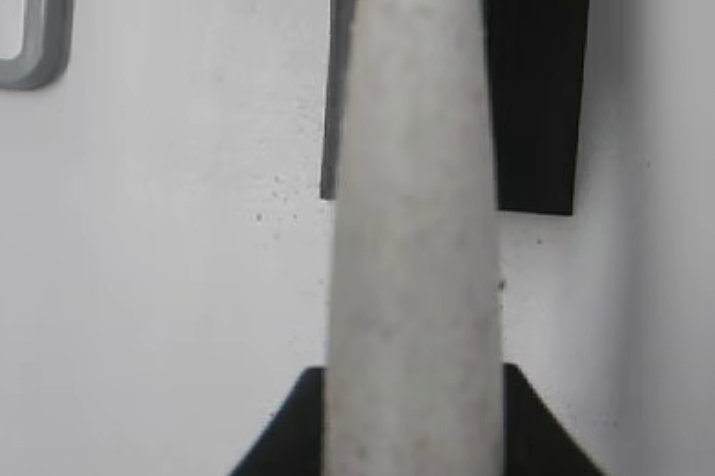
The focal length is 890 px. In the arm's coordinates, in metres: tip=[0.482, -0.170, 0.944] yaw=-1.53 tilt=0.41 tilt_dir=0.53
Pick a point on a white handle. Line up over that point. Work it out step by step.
White handle: at (411, 285)
Spot straight below the gripper: (414, 436)
Gap right in the picture ≈ 0.007 m
Gap up in the picture ≈ 0.025 m
Picture right, in the arm's axes = (cos(yaw), sin(yaw)) = (cos(-1.53), sin(-1.53)) = (0.041, -0.999)
Picture up, in the arm's axes = (-sin(yaw), cos(yaw)) = (0.999, 0.041)
Move = gap right * picture right + gap up * picture up = 0.007 * (0.041, -0.999) + 0.025 * (0.999, 0.041) = (0.025, -0.006) m
Target = tip + move = (0.482, -0.170) + (0.025, -0.006) = (0.507, -0.176) m
Distance to move = sqrt(0.025^2 + (-0.006)^2) = 0.026 m
Lined up already (within 0.02 m)? 0.026 >= 0.02, so no
